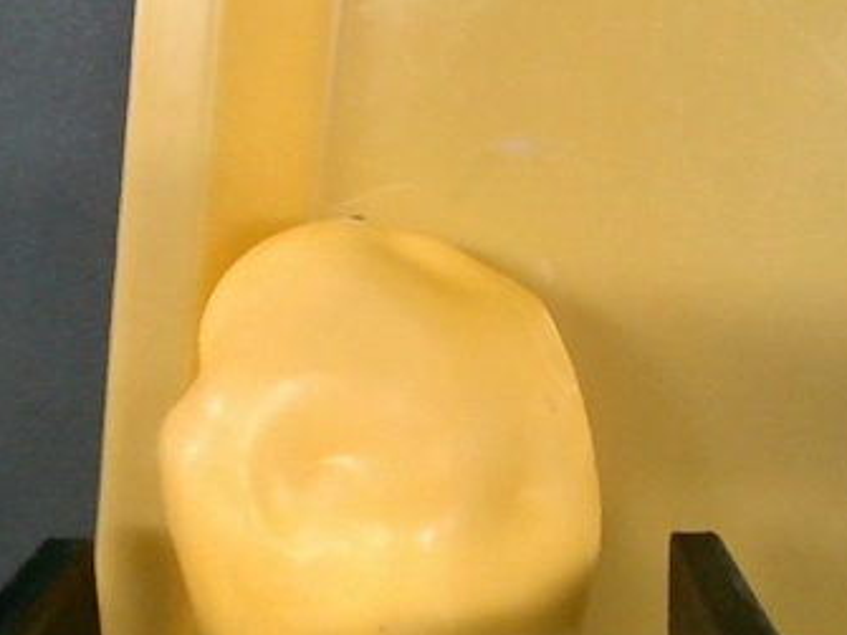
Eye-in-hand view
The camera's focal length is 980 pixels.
### Am I, at my fingertips, closer than 3.1 cm to the potato?
nope

